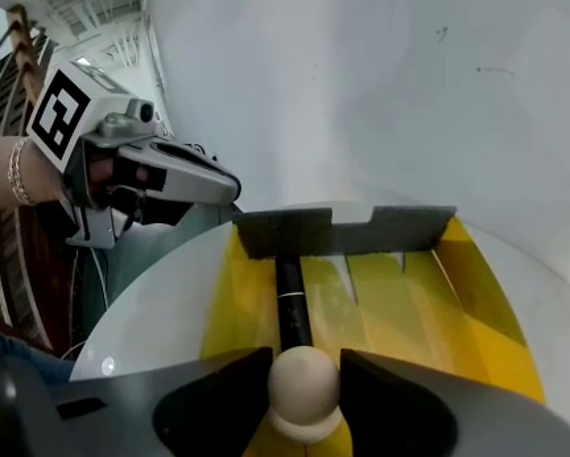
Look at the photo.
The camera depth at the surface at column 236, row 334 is 0.132 metres.
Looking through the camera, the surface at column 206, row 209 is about 1.632 metres away.
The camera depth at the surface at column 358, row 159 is 0.383 metres.
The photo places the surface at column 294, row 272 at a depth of 0.158 metres.
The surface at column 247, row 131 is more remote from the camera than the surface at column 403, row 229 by 0.604 metres.
